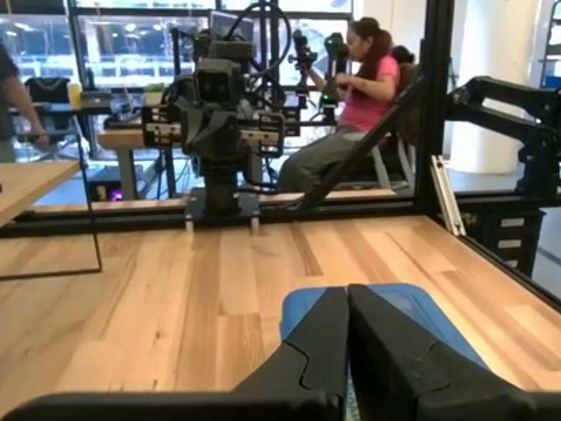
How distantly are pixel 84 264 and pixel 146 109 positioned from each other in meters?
0.223

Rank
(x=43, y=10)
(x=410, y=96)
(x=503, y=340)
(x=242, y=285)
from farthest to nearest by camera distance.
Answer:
(x=43, y=10)
(x=410, y=96)
(x=242, y=285)
(x=503, y=340)

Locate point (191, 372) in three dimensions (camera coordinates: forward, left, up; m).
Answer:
(0.387, 0.077, -0.141)

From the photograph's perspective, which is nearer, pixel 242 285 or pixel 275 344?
pixel 275 344

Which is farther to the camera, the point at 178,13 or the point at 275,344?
the point at 178,13

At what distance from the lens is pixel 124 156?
6.301ft

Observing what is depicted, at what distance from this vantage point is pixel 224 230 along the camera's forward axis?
73.9 cm

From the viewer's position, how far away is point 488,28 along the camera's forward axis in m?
3.867

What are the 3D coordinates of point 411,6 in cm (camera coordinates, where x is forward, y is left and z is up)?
(399.0, -118.4, 183.1)

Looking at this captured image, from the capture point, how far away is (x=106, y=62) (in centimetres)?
366.8

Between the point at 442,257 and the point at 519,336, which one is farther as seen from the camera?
the point at 442,257

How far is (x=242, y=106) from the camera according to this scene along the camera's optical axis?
610 millimetres

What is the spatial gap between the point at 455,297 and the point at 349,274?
0.434ft

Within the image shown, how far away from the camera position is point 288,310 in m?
0.397

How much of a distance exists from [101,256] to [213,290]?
0.667 feet

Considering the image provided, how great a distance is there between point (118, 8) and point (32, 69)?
0.834m

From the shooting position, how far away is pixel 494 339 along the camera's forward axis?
418 mm

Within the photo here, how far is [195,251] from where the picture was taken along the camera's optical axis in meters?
0.654

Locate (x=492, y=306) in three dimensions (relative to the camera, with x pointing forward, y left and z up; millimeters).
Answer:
(479, -237, -106)

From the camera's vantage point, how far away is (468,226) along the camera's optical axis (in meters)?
0.811

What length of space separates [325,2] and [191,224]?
3.837 meters

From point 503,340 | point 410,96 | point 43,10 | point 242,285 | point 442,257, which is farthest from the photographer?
point 43,10

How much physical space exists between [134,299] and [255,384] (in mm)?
488
